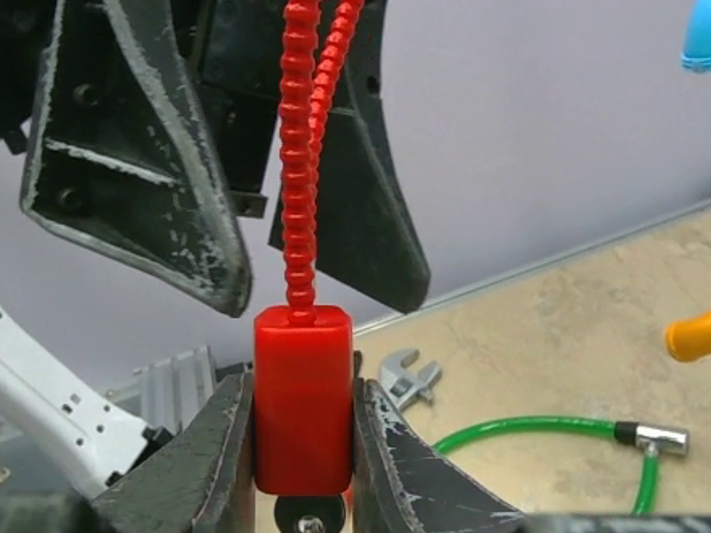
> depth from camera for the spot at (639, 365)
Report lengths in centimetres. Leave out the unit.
70.4
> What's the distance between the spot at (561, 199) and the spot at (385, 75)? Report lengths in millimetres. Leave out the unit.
289
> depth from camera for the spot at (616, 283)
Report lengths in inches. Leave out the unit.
31.8
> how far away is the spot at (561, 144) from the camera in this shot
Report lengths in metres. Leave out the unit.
0.850
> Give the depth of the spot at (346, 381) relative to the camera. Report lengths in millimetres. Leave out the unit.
124
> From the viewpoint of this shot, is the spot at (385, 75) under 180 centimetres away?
Yes.
